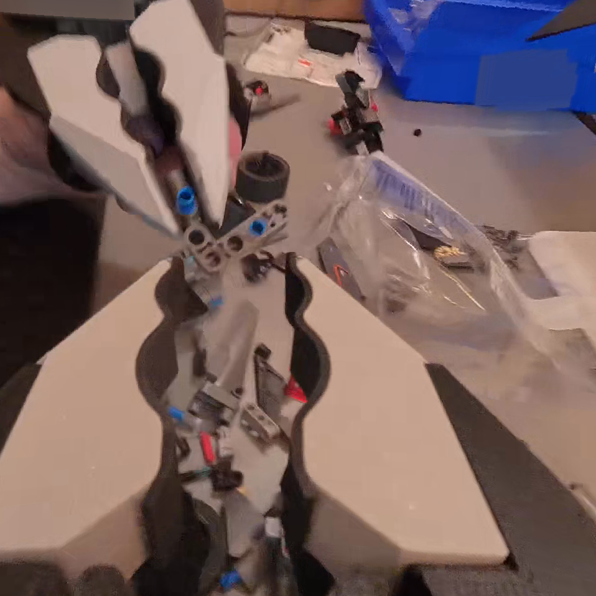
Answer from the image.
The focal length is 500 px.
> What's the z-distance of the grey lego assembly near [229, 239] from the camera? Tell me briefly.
In this image, the depth of the grey lego assembly near [229, 239] is roughly 15.0 cm.
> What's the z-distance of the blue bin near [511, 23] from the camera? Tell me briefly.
In this image, the depth of the blue bin near [511, 23] is roughly 52.5 cm.
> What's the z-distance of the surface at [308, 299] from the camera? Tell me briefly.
In this image, the depth of the surface at [308, 299] is roughly 11.4 cm.
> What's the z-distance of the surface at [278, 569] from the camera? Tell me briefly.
In this image, the depth of the surface at [278, 569] is roughly 21.2 cm.
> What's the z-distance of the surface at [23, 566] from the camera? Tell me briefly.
In this image, the depth of the surface at [23, 566] is roughly 5.6 cm.
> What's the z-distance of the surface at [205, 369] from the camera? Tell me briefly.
In this image, the depth of the surface at [205, 369] is roughly 29.2 cm.
